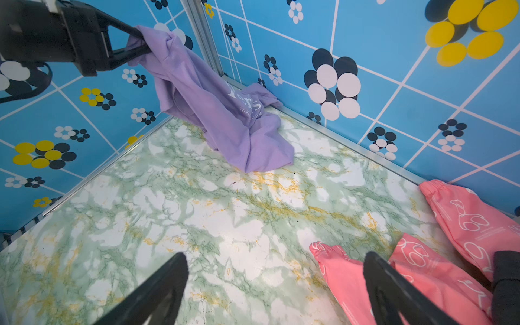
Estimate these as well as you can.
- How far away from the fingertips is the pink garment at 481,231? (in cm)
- Around 41.4 centimetres
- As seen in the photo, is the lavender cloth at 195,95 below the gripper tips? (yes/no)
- No
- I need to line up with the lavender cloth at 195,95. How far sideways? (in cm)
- Left 13.7 centimetres
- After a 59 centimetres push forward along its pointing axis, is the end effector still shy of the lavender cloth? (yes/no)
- No
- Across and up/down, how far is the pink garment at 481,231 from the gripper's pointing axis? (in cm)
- Right 35.2 centimetres / down 15.6 centimetres
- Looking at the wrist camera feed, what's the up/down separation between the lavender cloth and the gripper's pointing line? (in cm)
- Up 3.5 centimetres
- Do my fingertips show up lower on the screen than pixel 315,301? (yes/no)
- No
